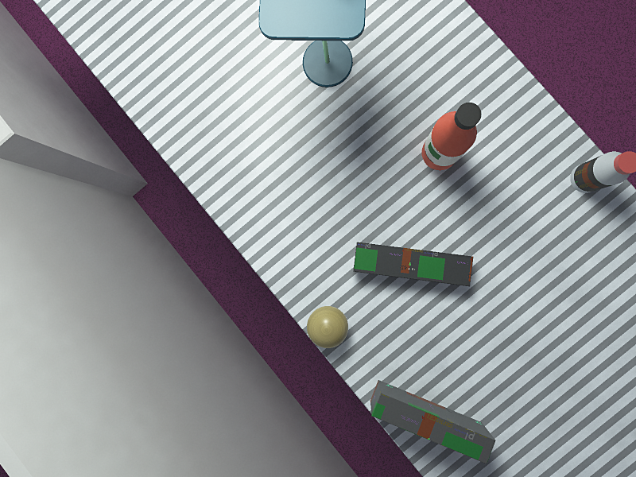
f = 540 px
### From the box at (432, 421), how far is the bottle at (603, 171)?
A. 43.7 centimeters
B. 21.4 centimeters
A

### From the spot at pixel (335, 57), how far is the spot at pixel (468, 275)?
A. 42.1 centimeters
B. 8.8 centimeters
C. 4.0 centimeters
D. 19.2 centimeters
A

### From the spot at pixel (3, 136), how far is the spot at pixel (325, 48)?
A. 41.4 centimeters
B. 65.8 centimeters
B

